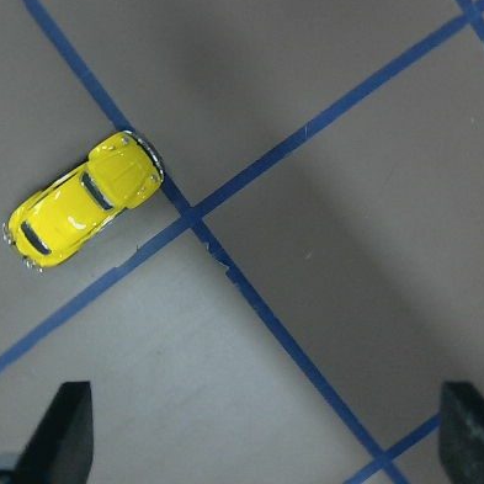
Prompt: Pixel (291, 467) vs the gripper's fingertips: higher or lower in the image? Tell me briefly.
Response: In the image, pixel (291, 467) appears lower than the gripper's fingertips.

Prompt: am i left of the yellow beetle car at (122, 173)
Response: nope

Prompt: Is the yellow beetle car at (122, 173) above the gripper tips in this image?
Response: Yep.

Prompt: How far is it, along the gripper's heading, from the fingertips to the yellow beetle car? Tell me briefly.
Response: About 19.5 centimeters along the axis.

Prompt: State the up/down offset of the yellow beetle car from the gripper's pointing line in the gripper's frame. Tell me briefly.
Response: Roughly 4.7 centimeters up.

